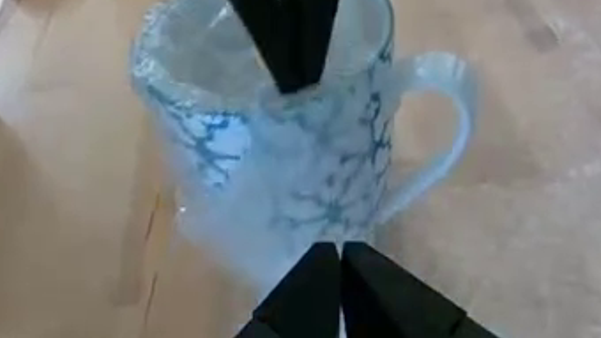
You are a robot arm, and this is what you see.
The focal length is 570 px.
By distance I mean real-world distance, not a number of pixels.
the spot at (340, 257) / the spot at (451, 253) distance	15.3 centimeters
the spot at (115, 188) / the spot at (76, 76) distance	10.9 centimeters
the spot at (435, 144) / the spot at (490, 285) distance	7.8 centimeters
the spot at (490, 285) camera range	22.9 centimeters
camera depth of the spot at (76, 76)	36.4 centimeters
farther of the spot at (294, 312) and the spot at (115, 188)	The spot at (115, 188)
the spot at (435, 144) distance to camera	28.0 centimeters
